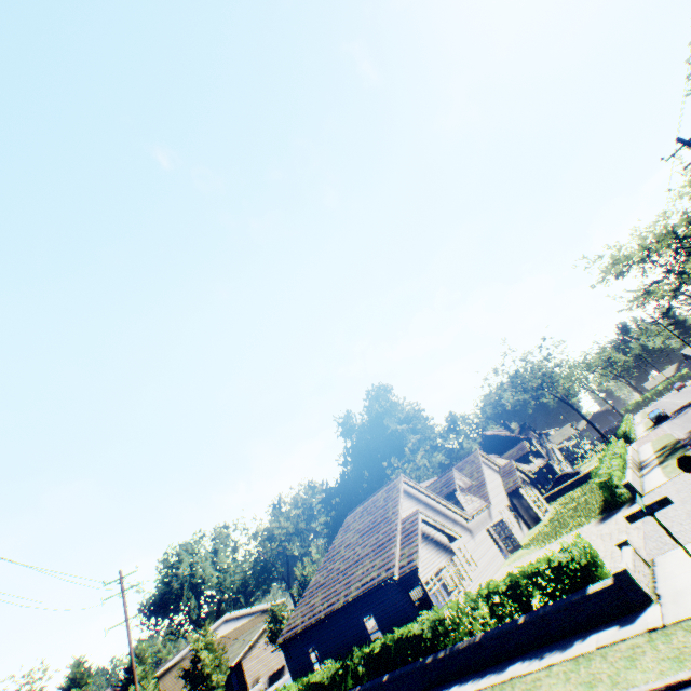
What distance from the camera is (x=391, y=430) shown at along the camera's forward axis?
246 feet

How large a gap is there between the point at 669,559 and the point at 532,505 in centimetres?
2367

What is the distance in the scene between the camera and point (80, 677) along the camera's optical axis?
47.0m

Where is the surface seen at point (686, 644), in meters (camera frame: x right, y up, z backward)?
(6.94, -6.09, -7.04)

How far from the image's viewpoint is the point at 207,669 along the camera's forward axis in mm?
32094

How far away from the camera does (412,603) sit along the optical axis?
55.4 feet

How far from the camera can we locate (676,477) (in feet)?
60.1

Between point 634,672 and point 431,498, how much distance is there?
17300mm

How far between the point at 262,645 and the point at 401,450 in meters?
43.0

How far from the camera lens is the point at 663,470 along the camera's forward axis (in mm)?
21188

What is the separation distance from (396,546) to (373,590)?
2.28 metres

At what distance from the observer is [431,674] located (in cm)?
1246

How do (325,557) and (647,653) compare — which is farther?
(325,557)

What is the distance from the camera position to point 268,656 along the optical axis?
42844mm

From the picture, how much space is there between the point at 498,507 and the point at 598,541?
45.5 feet

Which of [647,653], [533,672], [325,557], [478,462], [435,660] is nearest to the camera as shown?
[647,653]

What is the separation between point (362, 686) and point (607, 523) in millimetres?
14645

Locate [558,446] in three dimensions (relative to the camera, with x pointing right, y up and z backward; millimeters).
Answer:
(42740, -20234, -69250)

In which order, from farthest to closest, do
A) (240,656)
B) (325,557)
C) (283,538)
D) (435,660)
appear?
(283,538) > (240,656) > (325,557) > (435,660)

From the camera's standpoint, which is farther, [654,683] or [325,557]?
[325,557]

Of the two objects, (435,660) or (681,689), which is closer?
(681,689)

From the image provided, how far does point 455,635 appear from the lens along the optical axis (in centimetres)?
1277

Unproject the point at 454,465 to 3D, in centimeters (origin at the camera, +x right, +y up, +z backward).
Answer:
(1121, -1243, -3569)
